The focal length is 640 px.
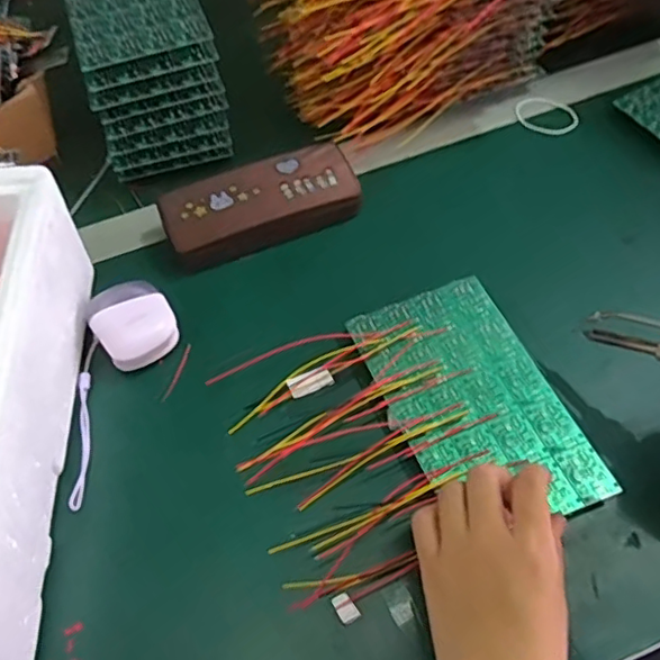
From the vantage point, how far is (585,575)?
38.3 centimetres

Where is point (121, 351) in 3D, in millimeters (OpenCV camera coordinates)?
(-145, 15, 432)

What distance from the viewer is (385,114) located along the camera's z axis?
22.94 inches

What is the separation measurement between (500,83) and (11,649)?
57.4cm

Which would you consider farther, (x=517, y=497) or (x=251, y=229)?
(x=251, y=229)

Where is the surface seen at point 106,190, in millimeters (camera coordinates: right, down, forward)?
(-198, -122, 556)

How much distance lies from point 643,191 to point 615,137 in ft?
0.197

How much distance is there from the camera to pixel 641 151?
1.856 ft

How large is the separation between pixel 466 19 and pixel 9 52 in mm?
352

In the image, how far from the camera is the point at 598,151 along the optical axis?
569 mm

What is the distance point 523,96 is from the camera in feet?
2.014

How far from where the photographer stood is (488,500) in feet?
1.136

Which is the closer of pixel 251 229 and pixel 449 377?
pixel 449 377

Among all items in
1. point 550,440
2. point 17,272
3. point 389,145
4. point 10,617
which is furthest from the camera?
point 389,145

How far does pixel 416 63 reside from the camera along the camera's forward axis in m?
0.514

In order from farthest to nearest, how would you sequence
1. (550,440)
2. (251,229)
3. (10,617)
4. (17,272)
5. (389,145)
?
(389,145) → (251,229) → (550,440) → (17,272) → (10,617)

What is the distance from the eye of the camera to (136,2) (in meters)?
0.525

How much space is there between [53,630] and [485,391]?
306 millimetres

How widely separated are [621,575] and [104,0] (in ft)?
1.853

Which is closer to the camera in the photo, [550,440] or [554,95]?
[550,440]

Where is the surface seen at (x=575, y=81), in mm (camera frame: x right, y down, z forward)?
(219, -224, 621)

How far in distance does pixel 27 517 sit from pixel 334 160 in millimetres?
345

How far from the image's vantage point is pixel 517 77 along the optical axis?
23.83 inches
